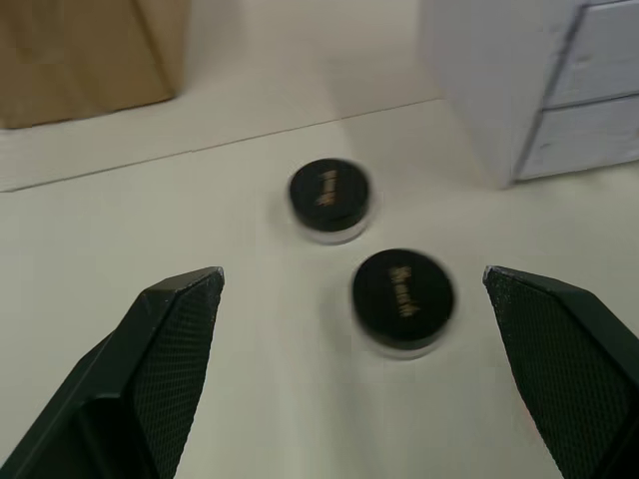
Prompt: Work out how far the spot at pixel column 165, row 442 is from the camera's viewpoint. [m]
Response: 0.065 m.

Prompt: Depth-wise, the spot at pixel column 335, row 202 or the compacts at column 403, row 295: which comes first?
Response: The compacts at column 403, row 295.

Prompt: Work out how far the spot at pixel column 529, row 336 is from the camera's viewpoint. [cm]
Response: 8.2 cm.

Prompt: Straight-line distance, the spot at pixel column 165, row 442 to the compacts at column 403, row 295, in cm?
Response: 14.6 cm.

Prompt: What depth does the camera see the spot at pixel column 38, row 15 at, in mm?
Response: 296 mm.

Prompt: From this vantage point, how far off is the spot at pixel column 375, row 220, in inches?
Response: 10.1 in.

